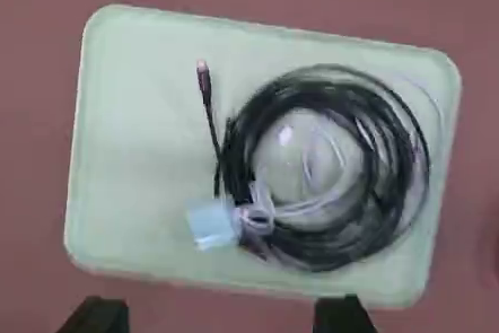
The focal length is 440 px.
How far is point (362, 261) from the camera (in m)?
0.461
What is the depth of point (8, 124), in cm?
44.1
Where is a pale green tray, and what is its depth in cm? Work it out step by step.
Position in the image: (141, 163)
Opposite edges: (73, 133), (443, 184)
Apparent size = sqrt((443 - 73)^2 + (184 - 133)^2) = 373 px
Real size ≈ 38.4 cm
Distance = focal length * real size / apparent size = 440 * 38.4 / 373 = 45.3 cm
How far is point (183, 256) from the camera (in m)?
0.458
